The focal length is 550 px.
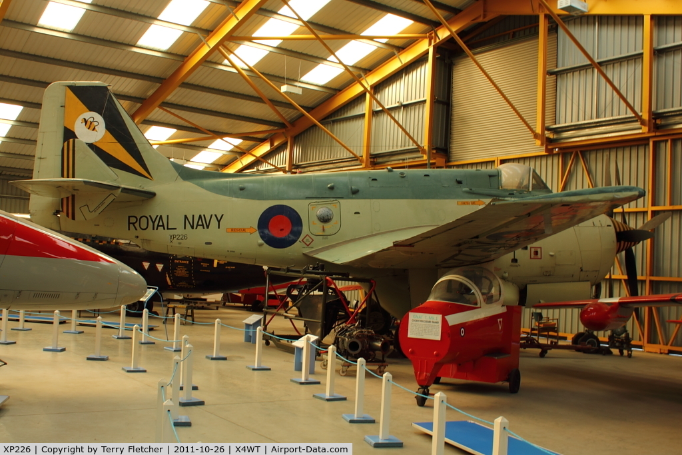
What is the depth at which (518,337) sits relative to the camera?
8.42 metres

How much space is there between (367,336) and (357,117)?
16244mm

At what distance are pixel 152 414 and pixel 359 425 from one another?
2.25 meters

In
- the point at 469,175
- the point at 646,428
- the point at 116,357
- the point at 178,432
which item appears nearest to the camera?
the point at 178,432

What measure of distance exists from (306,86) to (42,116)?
1322cm

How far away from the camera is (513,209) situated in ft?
22.6

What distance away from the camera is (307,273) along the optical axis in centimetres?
1049

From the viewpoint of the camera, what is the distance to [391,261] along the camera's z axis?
10203mm

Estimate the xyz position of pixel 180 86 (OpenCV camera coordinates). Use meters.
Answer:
(-6.41, -5.63, 21.97)

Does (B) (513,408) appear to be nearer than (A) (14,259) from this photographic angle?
No

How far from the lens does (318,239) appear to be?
1105 centimetres

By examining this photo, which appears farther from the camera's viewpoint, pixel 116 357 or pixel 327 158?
pixel 327 158

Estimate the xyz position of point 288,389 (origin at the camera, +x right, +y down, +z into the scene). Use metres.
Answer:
(-0.74, 2.28, 7.74)

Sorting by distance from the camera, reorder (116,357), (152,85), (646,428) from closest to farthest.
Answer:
(646,428)
(116,357)
(152,85)

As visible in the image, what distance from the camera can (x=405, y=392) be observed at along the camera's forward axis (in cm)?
795

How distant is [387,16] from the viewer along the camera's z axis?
19.6 metres

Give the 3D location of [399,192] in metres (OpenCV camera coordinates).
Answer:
(1.18, -0.72, 11.13)

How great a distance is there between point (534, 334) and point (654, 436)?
32.1 feet

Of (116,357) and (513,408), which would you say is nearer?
(513,408)

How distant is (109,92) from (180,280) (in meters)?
5.96

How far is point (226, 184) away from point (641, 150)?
11858 millimetres

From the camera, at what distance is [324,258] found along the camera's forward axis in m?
10.7

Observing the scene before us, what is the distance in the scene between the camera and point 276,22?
60.8ft
